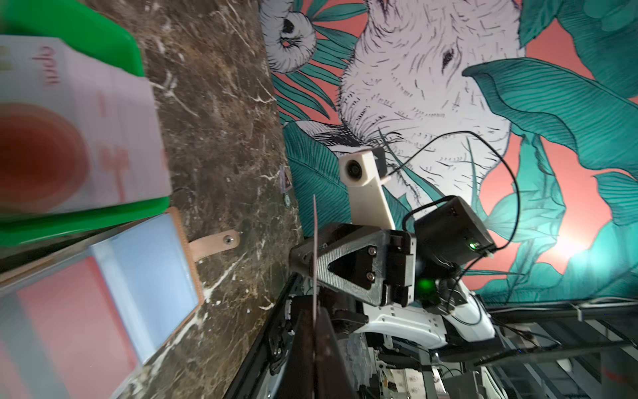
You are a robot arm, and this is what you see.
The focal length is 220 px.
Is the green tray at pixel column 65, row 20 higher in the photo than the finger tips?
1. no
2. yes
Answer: 2
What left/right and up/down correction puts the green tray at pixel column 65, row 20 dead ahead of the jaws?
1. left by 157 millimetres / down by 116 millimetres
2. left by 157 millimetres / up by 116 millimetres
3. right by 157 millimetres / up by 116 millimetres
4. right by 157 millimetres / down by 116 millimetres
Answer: 2
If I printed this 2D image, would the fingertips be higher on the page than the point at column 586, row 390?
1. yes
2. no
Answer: 1
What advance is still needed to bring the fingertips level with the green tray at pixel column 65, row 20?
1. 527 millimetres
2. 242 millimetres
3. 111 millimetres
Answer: 3
